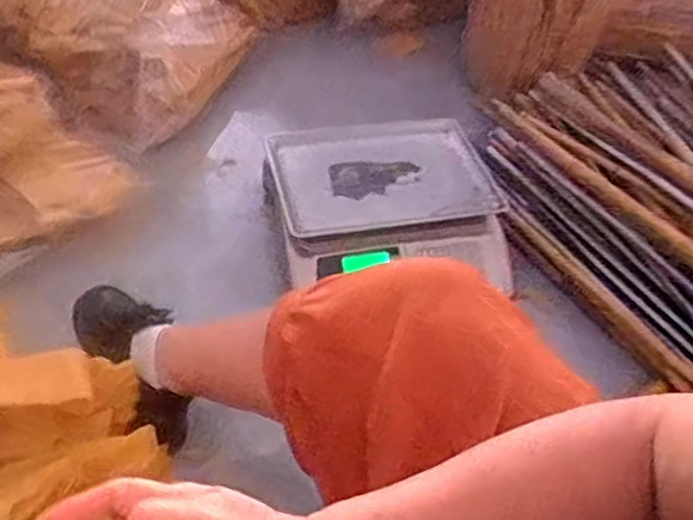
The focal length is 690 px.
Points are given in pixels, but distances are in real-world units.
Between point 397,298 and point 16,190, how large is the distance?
0.682 m

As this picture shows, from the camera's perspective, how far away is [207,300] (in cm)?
112.6

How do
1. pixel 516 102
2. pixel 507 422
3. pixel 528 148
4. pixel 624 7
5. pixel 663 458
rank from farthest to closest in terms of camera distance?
pixel 624 7 → pixel 516 102 → pixel 528 148 → pixel 507 422 → pixel 663 458

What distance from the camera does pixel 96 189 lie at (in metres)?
1.044

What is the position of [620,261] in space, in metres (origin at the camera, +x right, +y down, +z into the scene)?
(0.433, 0.002, 1.096)

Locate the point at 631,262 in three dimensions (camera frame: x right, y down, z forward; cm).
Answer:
(44.6, 0.4, 108.8)

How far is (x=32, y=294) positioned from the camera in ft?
3.298

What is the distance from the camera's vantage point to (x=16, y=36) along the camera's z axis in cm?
108.3

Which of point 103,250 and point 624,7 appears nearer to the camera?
point 103,250

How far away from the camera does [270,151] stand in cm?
114.3

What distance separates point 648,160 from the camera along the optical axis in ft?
3.613

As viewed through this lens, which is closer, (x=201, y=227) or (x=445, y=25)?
(x=201, y=227)

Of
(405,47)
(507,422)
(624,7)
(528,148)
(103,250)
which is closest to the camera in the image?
(507,422)

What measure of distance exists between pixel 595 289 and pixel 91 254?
77.9 centimetres

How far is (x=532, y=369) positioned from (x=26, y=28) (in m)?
0.945

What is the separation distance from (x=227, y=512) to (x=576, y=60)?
4.614ft

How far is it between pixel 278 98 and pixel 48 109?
0.732 metres

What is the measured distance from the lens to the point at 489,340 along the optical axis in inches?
21.44

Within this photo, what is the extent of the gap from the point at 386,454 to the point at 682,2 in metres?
1.413

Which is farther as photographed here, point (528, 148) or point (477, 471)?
point (528, 148)

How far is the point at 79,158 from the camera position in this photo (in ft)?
3.371

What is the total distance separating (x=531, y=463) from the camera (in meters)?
0.381

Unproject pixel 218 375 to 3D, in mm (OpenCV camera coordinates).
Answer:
(-140, 126, 748)
